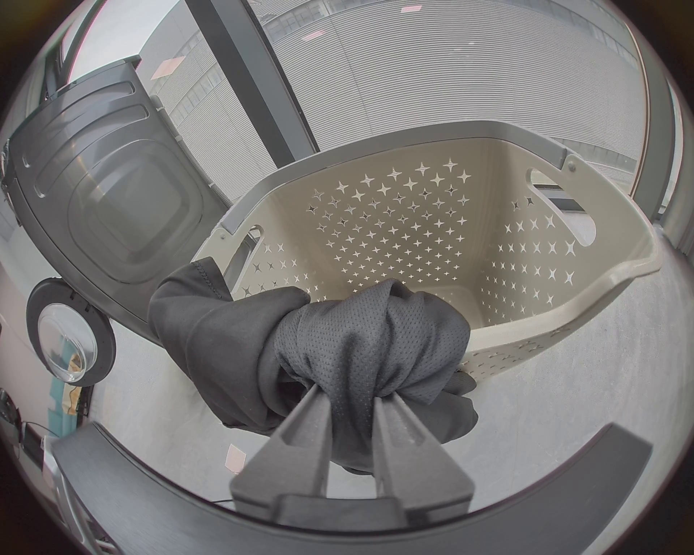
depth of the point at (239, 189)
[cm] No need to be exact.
Around 70 cm.
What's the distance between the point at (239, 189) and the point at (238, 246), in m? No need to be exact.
Just about 0.68 m.
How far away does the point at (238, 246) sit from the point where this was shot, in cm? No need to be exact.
Roughly 22 cm from the viewpoint.
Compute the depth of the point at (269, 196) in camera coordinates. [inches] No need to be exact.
Roughly 10 in.
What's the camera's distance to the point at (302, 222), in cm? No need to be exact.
Depth: 31 cm.
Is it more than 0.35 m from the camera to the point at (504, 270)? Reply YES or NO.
NO
